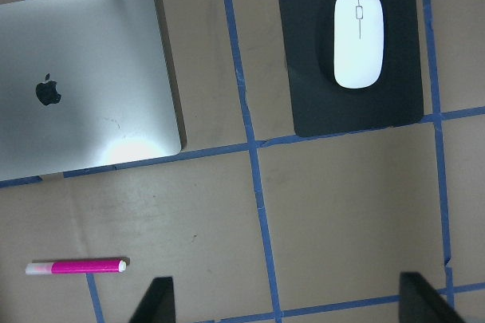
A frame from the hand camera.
- How far must the fingertips go to be at the mouse at pixel (358, 40)? [millimetres] Tell me briefly.
- 348 millimeters.
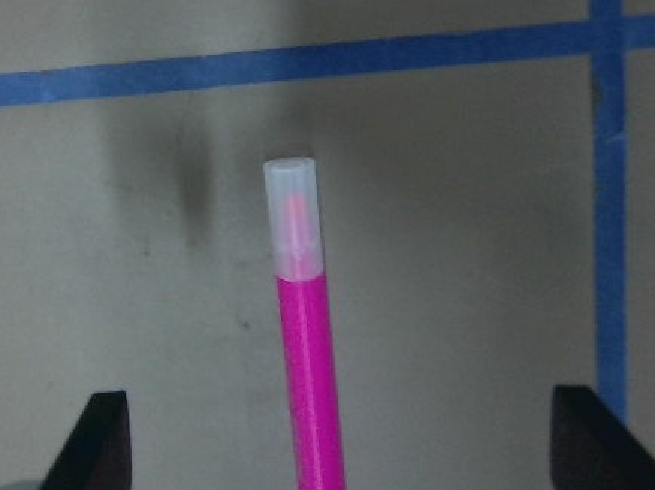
- How far must the fingertips go to be at the pen at pixel (307, 393)? [millimetres] Tell me briefly.
- 63 millimeters.
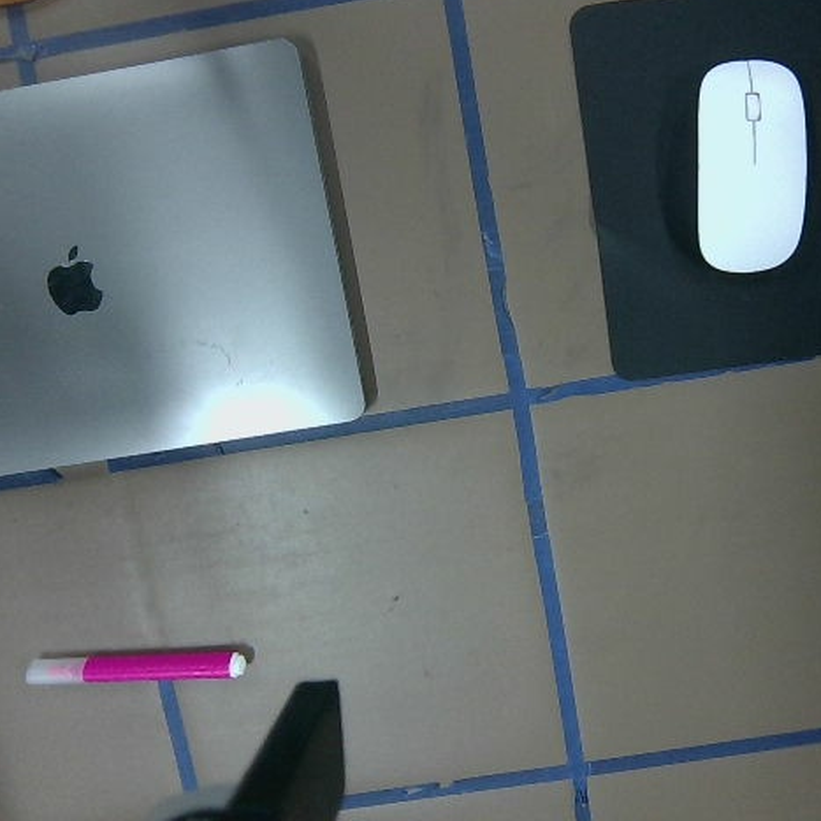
- How far must the fingertips go to be at the mouse at pixel (749, 164)? [millimetres] Tell me briefly.
- 349 millimeters.
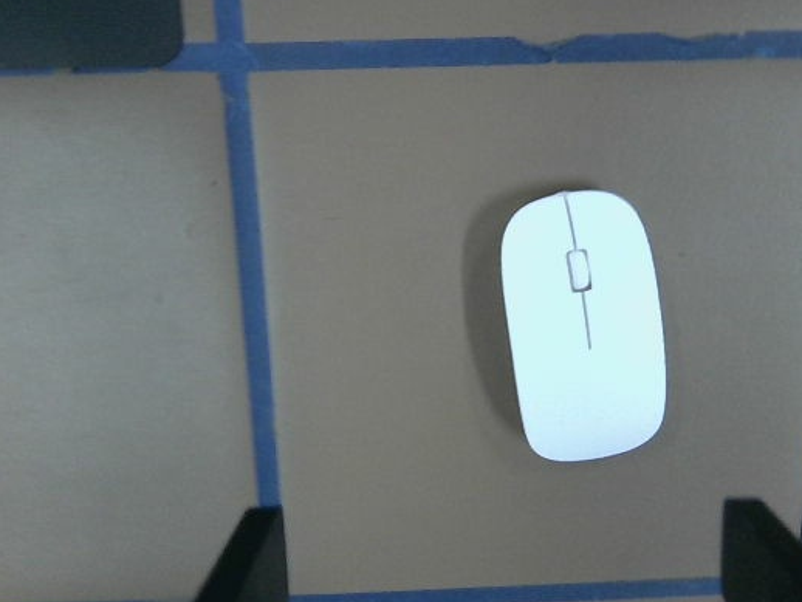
- How far must the fingertips go to be at the mouse at pixel (584, 325)? [millimetres] Tell me briefly.
- 131 millimeters.
